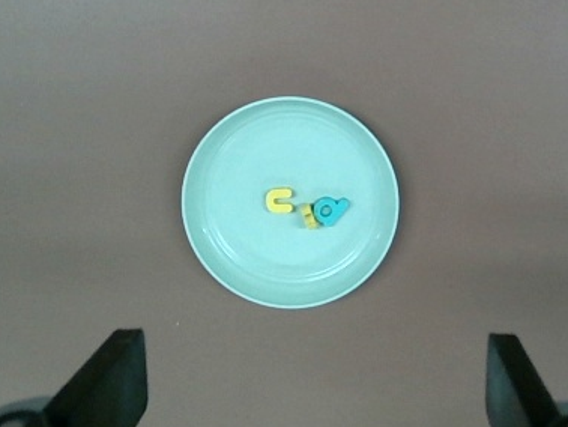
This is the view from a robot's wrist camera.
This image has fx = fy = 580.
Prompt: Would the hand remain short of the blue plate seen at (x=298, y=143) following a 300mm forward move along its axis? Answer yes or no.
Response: Yes

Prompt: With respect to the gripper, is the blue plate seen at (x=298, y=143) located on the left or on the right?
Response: left

